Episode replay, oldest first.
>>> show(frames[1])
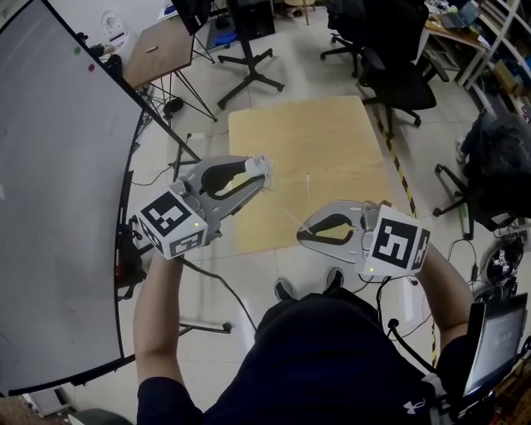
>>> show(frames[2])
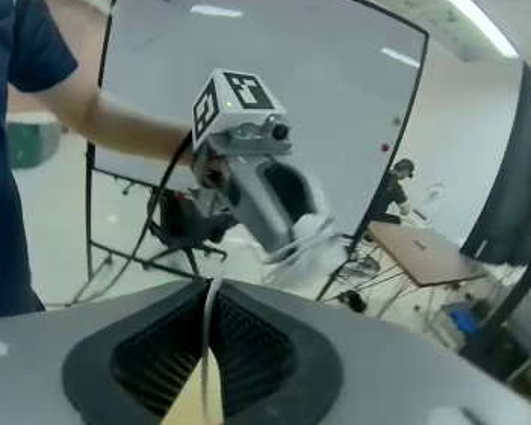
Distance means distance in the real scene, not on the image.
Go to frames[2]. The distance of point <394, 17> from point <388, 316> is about 212.1 cm.
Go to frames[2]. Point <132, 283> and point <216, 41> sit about 144.2 cm from each other.
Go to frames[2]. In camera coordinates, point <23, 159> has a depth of 154.6 cm.
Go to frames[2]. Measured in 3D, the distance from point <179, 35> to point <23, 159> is 247.4 cm.
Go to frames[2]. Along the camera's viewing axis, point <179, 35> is 58.2 cm out.
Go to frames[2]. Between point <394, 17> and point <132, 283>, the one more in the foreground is point <394, 17>.
